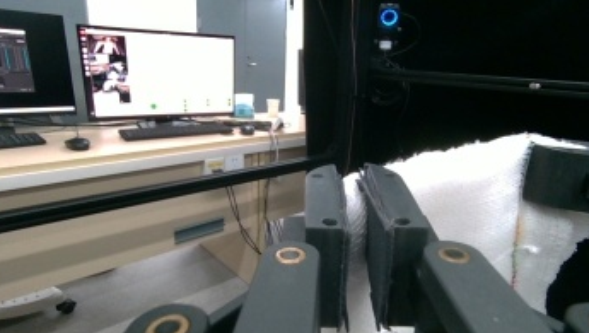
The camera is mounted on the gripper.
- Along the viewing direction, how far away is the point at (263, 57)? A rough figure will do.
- 4.85 meters
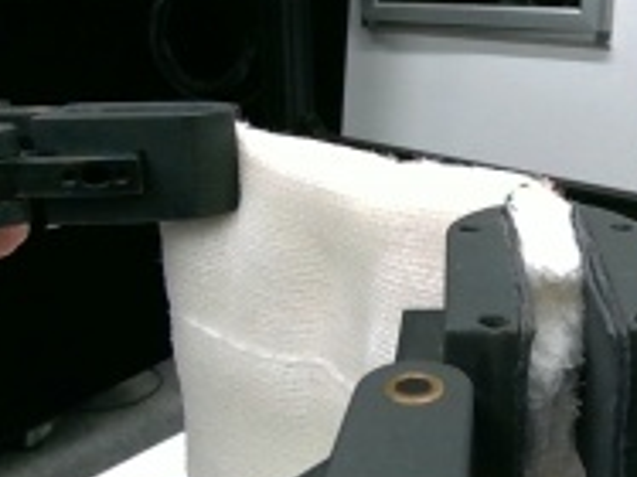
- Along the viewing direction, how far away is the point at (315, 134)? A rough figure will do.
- 1.60 meters
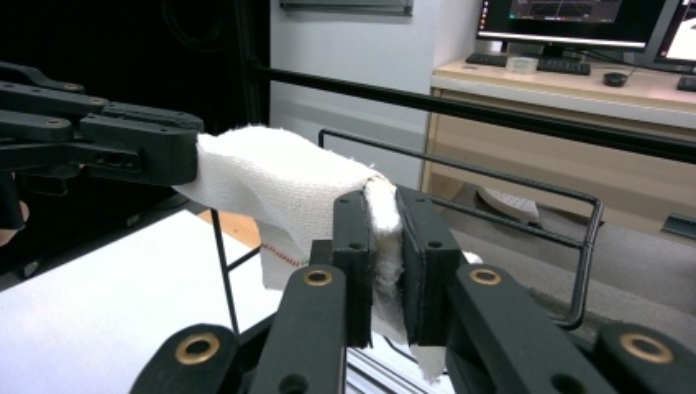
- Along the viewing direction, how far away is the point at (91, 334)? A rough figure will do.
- 0.42 meters
